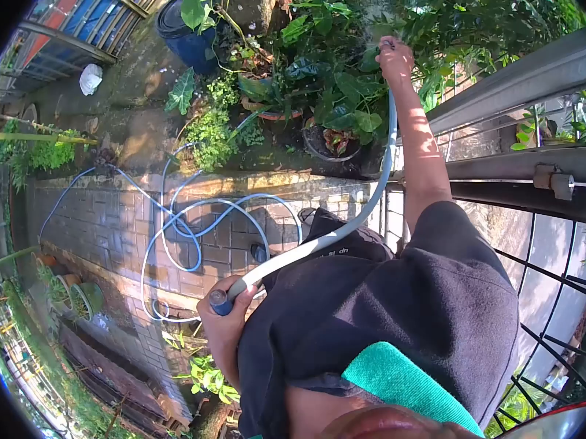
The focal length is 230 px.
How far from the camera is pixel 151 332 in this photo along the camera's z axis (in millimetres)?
1528

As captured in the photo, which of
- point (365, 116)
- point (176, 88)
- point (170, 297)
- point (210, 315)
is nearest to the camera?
point (210, 315)

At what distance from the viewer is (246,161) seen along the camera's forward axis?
1350mm

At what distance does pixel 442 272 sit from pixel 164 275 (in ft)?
5.51

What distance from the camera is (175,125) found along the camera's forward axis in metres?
1.26

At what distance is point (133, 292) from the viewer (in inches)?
58.20

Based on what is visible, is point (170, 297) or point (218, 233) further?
point (170, 297)

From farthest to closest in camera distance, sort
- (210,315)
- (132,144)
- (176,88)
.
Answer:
1. (132,144)
2. (176,88)
3. (210,315)

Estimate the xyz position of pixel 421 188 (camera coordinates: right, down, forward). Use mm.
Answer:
(202, -48, 309)

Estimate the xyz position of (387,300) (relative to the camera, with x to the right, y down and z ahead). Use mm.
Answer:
(82, 72, 176)

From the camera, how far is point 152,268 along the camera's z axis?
1.40 metres

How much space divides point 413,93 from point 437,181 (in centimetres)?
15.8

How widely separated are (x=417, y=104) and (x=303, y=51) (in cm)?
56.2

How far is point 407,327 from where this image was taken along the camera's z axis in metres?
0.14

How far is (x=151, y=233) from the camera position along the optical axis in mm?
1364

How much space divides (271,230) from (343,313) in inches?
44.02

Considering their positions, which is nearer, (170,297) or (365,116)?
(365,116)

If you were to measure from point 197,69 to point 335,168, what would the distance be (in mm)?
1000

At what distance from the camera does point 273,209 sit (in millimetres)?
1264

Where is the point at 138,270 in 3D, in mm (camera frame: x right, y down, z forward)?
(-1206, 396, 1420)

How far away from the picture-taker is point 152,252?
4.521 feet

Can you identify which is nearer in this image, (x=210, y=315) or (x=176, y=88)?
(x=210, y=315)

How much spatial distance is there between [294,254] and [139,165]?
1.58 meters
